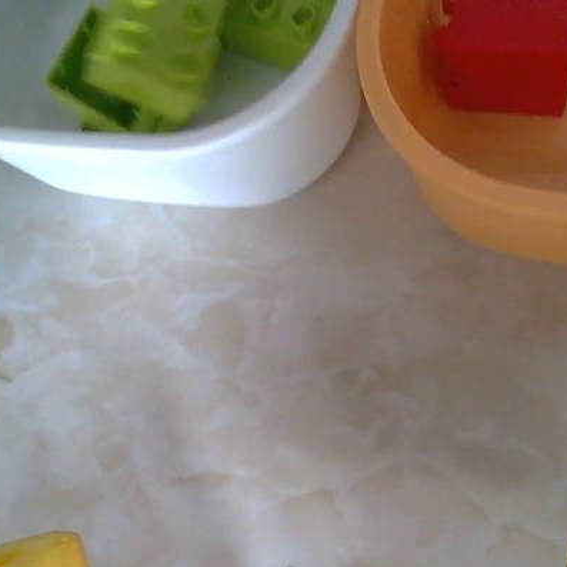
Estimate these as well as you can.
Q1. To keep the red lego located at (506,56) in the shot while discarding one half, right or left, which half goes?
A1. Left

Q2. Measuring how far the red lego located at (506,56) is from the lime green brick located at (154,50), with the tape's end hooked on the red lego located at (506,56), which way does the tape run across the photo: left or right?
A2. Left

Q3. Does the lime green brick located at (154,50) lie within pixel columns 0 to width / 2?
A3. Yes

